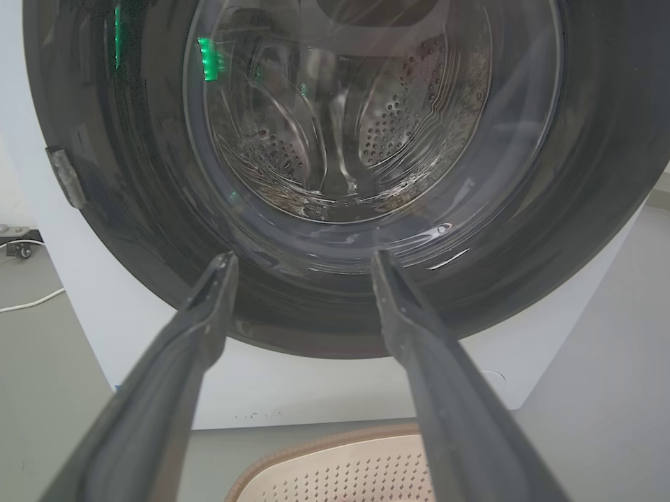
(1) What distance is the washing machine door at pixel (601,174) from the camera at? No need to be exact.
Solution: 30 centimeters
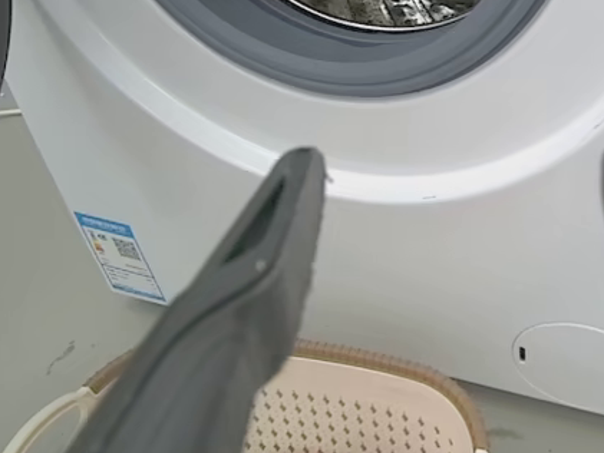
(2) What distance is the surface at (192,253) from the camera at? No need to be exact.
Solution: 70 centimeters
